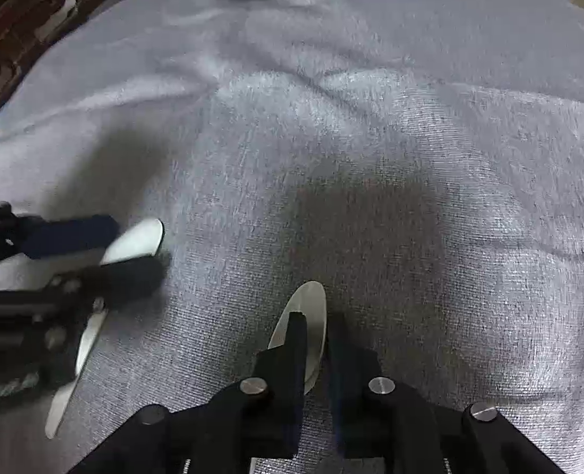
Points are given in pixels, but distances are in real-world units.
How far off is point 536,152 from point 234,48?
212 mm

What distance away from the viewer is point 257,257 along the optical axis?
14.1 cm

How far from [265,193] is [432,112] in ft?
0.323

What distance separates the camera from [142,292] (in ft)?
0.406

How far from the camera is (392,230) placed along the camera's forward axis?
134mm

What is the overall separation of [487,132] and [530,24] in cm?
17.0

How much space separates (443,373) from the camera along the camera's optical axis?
0.107 metres

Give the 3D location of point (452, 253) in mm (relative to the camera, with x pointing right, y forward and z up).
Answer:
(66, 125, -7)

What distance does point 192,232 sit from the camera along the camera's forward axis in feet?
0.503

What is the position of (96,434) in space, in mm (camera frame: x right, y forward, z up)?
(-97, 119, -96)

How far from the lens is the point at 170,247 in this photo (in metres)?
0.152

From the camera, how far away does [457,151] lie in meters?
0.144

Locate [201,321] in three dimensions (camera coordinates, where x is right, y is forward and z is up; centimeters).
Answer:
(-3.9, 13.4, -3.6)

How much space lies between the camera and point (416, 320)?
0.386 feet

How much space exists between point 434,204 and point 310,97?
93 millimetres

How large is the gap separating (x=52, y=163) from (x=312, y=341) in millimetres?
241

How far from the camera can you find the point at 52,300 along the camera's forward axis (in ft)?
0.303

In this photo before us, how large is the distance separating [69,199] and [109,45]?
216 millimetres

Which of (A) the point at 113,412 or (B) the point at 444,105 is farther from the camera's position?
(B) the point at 444,105

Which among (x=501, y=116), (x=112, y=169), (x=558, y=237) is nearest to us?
(x=558, y=237)

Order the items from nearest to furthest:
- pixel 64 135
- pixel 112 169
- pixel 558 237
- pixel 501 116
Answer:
pixel 558 237 → pixel 501 116 → pixel 112 169 → pixel 64 135

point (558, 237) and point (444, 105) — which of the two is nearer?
point (558, 237)

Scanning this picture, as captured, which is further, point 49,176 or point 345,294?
point 49,176
